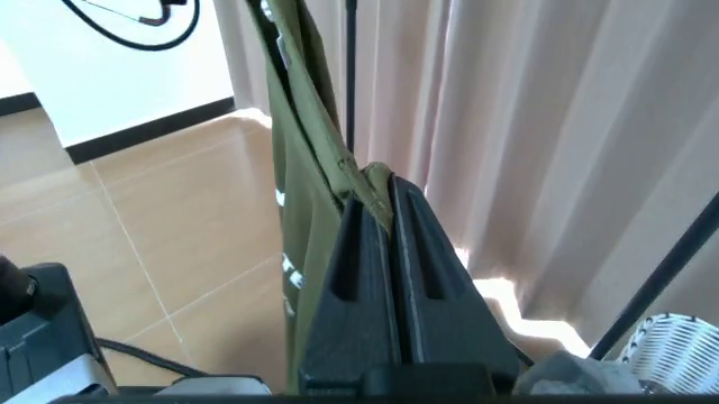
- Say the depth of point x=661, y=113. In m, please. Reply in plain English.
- From the viewpoint of this photo, point x=661, y=113 is 0.603 m away.
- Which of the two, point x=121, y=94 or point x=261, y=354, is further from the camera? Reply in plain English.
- In this photo, of point x=121, y=94 and point x=261, y=354, the more distant one is point x=121, y=94.
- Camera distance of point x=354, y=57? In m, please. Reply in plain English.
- Point x=354, y=57 lies at roughly 1.038 m from the camera.
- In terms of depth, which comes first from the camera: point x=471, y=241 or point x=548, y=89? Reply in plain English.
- The nearer to the camera, of point x=471, y=241 and point x=548, y=89, is point x=548, y=89.
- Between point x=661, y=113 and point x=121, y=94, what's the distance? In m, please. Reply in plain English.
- distance from point x=661, y=113 to point x=121, y=94 is roughly 1.954 m
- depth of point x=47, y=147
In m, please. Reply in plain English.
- The distance from the camera to point x=47, y=147 comes out to 1.731 m.
